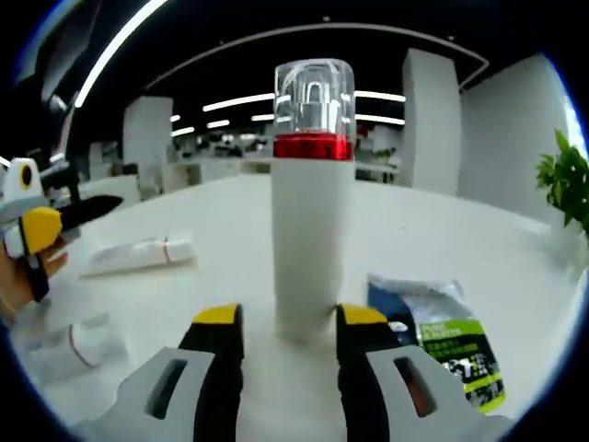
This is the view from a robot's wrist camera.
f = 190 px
Of the white tube at pixel (138, 255) and the white table at pixel (230, 212), the more distant from the viewpoint is the white table.
Depth comparison of the white bottle at pixel (311, 242) and point (147, 210): the farther is point (147, 210).
Measured point to point, the white tube at pixel (138, 255) and the white bottle at pixel (311, 242) are two hundred eight millimetres apart.
Point (178, 167) and point (182, 217) differ in depth, and the closer of them is point (182, 217).
Judging by eye, point (401, 214) is three hundred ninety-five millimetres from the camera.
Judging by eye, point (425, 88) is one thousand six hundred thirty-three millimetres from the camera.
Seen from the camera, point (207, 339) lies at a depth of seventy millimetres.
Relative to the camera, point (247, 226) sits at a depth of three hundred seventeen millimetres.
